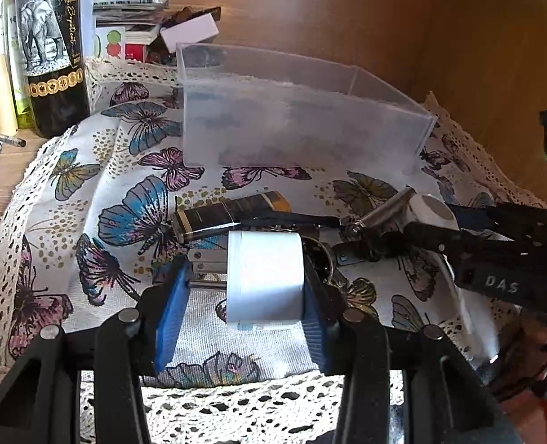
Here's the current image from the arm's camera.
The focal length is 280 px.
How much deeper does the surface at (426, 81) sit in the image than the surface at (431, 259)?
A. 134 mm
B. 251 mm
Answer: B. 251 mm
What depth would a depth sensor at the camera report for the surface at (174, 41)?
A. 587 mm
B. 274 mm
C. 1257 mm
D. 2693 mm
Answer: B. 274 mm
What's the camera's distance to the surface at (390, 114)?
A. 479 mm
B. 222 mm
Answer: B. 222 mm
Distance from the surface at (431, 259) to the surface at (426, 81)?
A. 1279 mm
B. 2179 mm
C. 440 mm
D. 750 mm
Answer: C. 440 mm
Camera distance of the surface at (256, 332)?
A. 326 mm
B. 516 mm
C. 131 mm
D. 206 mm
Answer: C. 131 mm
